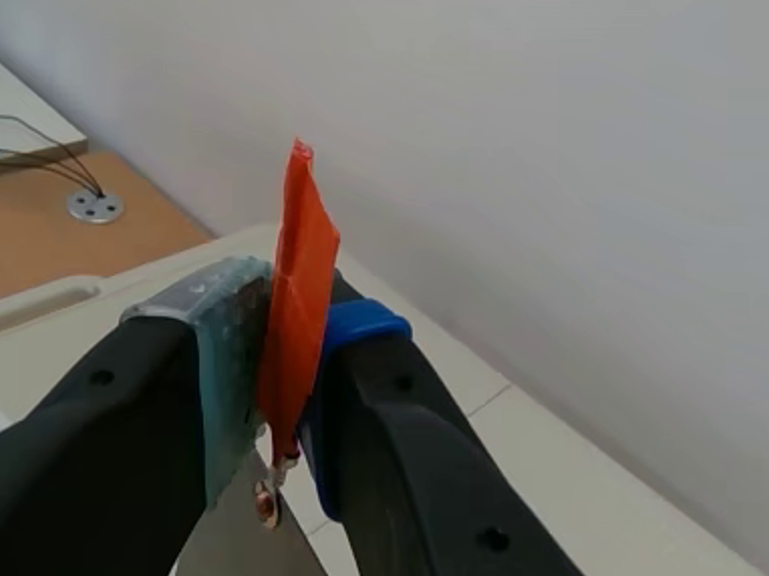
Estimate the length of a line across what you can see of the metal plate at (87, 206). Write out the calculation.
True size ≈ 7.3 cm
Opposite edges: (67, 202), (120, 210)
Apparent size = √((120 - 67)² + (210 - 202)²) = 54 px
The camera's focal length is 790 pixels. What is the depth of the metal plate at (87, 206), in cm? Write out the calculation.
Distance = focal length × true size / apparent size = 790 × 7.3 / 54 = 106.8 cm
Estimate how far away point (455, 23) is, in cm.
74.7
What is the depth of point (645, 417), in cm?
75.0
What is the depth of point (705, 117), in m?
0.625
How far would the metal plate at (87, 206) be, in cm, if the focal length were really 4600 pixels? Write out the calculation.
Distance = focal length × true size / apparent size = 4600 × 7.3 / 54 = 621.9 cm
